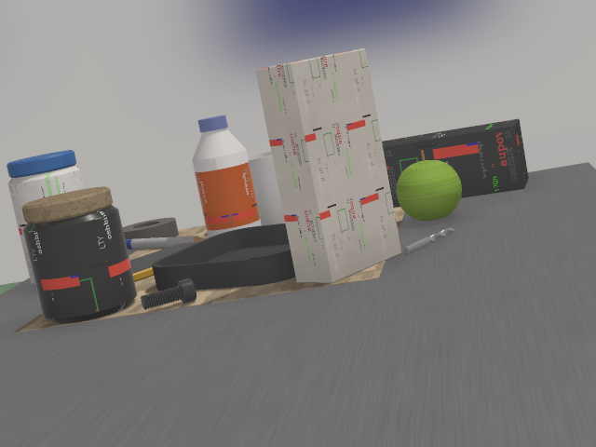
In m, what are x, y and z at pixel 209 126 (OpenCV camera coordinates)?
(-0.092, -0.101, 1.103)

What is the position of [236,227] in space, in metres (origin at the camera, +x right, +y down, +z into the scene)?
(-0.065, 0.004, 1.105)

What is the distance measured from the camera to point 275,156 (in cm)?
82.6

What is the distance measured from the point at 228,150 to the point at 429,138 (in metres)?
0.211

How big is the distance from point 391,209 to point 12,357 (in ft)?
1.054

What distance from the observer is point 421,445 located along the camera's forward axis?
463 mm

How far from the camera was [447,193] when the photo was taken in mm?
984

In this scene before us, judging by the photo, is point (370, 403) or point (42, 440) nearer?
point (370, 403)

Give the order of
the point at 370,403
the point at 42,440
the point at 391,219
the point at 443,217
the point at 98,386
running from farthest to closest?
the point at 443,217, the point at 391,219, the point at 98,386, the point at 42,440, the point at 370,403

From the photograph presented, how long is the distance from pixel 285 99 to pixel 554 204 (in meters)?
0.308

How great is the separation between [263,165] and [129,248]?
0.593 ft

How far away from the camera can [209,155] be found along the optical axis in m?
1.095

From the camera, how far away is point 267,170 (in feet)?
3.781

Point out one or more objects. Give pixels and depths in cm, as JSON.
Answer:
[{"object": "bottle", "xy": [223, 179], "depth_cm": 109.7}, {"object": "jar", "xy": [78, 255], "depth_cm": 84.3}]

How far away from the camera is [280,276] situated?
0.862 meters

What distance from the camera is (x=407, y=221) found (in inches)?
40.73

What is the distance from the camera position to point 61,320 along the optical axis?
0.857 meters

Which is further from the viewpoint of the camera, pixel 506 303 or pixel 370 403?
pixel 506 303
